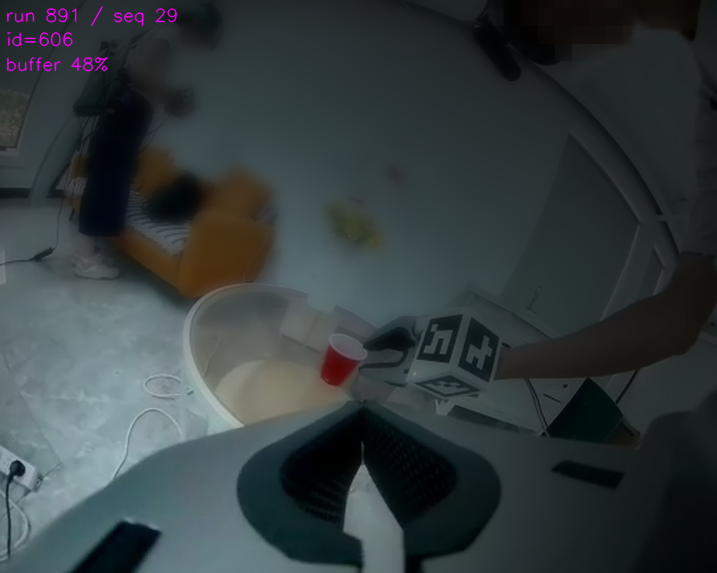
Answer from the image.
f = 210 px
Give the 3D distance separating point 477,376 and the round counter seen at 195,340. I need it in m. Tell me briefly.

It comes to 0.40 metres.

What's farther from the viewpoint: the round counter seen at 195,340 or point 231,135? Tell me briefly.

Point 231,135 sits farther back.

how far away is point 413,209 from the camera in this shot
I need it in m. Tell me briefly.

Roughly 1.32 metres from the viewpoint.

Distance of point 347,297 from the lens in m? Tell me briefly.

About 1.15 metres.

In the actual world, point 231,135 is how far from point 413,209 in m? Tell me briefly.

1.43 metres

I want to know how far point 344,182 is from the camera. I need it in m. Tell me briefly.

It's 1.31 metres away.

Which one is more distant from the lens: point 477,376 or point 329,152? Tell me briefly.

Point 329,152, I'd say.

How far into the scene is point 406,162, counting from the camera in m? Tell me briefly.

It's 1.08 metres away.

